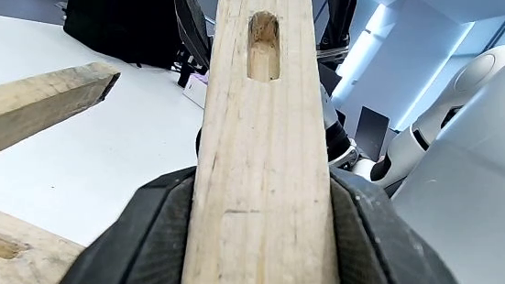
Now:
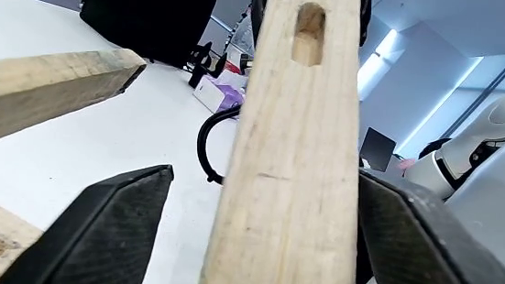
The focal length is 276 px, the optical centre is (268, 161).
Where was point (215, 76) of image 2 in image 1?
[203, 73]
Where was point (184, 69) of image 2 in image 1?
[172, 69]
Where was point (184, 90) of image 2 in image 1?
[174, 90]
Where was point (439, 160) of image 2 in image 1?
[415, 132]
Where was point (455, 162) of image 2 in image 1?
[429, 131]
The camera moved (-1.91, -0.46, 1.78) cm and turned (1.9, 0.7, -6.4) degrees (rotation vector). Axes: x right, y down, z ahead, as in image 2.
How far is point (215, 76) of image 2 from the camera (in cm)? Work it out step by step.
Match in image 1: (203, 73)
Lens distortion: small
Corrected for the turn = (203, 73) rotated by (-1.9, -0.7, 6.4) degrees = (210, 76)
Shift in x = 210 - 215 = -5 px, too small to triangulate
Depth by eye ≈ 78.3 cm
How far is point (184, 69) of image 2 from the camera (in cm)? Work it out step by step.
Match in image 1: (172, 69)
Lens distortion: small
Corrected for the turn = (172, 69) rotated by (-1.9, -0.7, 6.4) degrees = (180, 68)
Shift in x = 180 - 184 = -4 px, too small to triangulate
Depth by eye ≈ 91.6 cm
